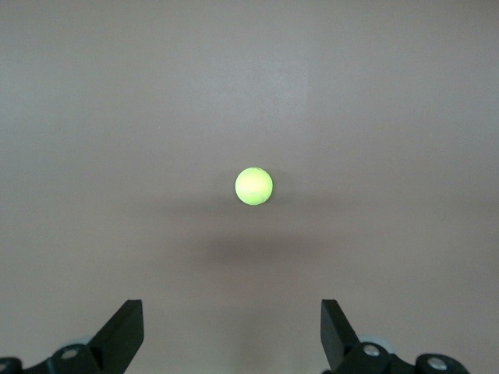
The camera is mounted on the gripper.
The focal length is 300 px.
Q1. Looking at this photo, what's the depth of the yellow-green tennis ball? [centimeters]
A1. Estimated at 51.3 centimetres.

Q2. narrower than 3 centimetres, the yellow-green tennis ball?
A2. No.

